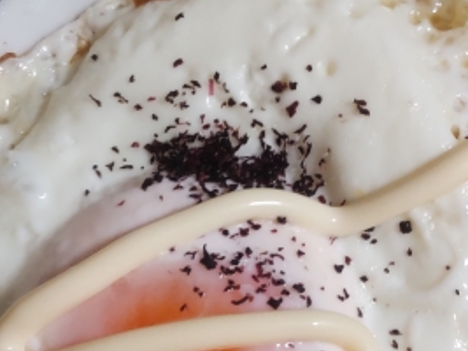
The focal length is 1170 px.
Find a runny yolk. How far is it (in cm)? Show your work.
Pixel: (155, 309)
Edges: (53, 323), (265, 308)
Size in the image = sqrt((265 - 53)**2 + (323 - 308)**2) = 213 px
Physical size ~ 3.3 cm
Distance = focal length * physical size / size in the image = 1170 * 3.3 / 213 = 18.1 cm
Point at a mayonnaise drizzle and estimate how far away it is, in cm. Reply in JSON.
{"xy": [219, 332], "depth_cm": 17.2}
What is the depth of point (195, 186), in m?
0.19
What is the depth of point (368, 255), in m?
0.19
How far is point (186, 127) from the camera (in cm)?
19.7
